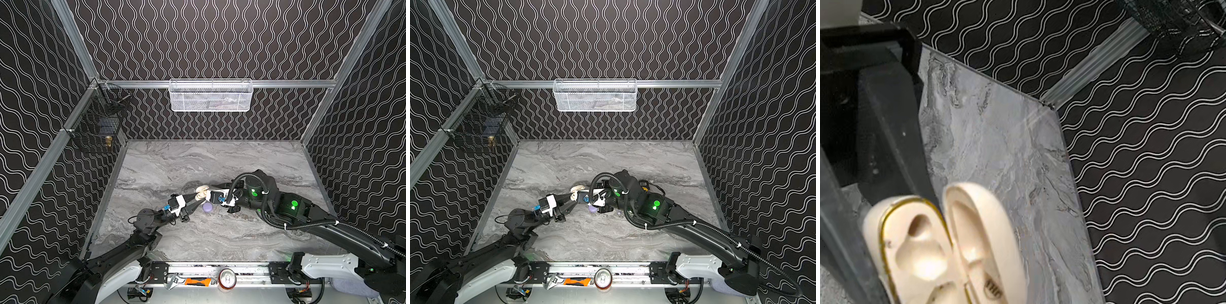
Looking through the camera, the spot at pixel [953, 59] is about 768 mm away.
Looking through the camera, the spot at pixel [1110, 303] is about 697 mm away.
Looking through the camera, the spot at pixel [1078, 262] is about 666 mm away.
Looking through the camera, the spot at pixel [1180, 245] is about 642 mm away.
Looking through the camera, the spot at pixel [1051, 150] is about 787 mm away.
